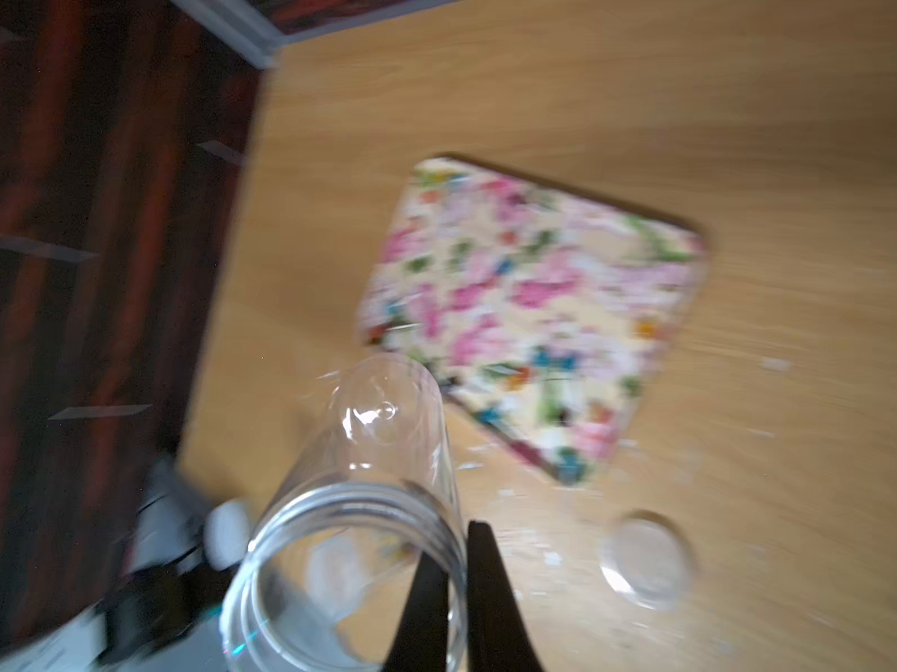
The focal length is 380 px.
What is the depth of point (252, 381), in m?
0.58
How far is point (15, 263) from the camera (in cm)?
50.8
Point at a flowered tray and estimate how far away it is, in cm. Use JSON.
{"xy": [532, 287], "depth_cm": 35.1}
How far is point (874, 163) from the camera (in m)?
0.24
